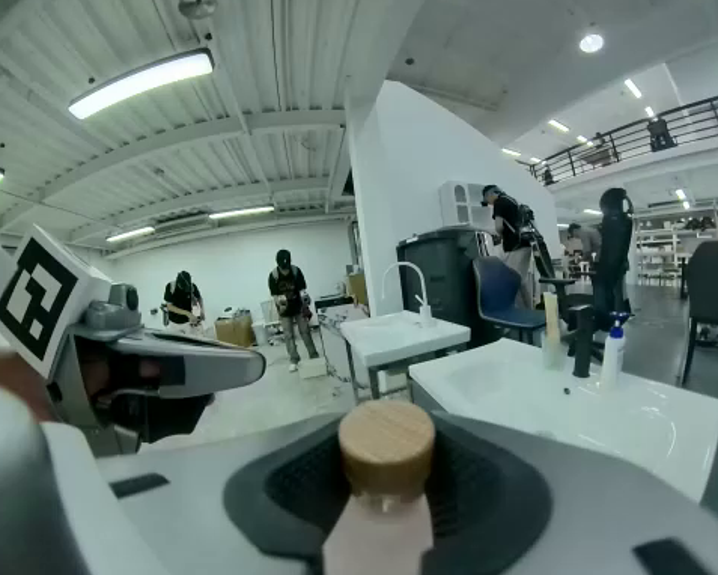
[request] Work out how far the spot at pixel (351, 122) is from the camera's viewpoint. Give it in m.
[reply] 1.713 metres
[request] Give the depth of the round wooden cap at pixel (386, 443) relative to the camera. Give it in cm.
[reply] 6.9 centimetres
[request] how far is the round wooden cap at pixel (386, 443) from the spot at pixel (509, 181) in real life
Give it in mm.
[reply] 4153 millimetres
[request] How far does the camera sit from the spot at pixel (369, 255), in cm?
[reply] 175.4 centimetres
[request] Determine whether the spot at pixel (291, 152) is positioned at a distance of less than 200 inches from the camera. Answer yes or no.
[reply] yes
